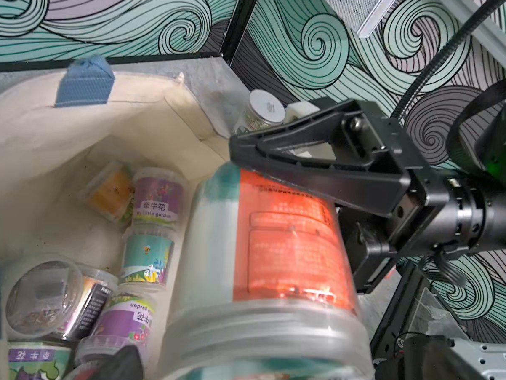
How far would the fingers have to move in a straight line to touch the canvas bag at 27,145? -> about 23.2 centimeters
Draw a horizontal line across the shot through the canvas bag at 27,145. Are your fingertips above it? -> no
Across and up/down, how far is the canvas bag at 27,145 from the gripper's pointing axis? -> left 18.6 centimeters, up 2.3 centimeters
